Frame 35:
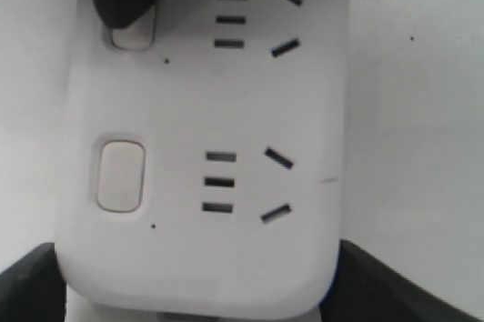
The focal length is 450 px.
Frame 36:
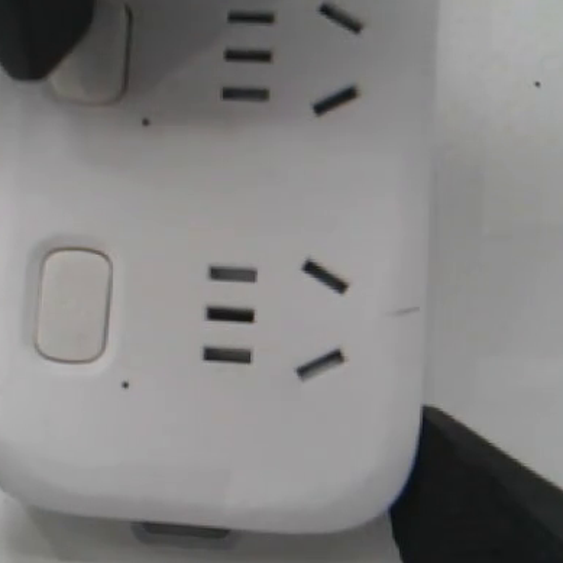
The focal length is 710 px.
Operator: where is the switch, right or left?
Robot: left
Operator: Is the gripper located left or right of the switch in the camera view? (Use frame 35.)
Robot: right
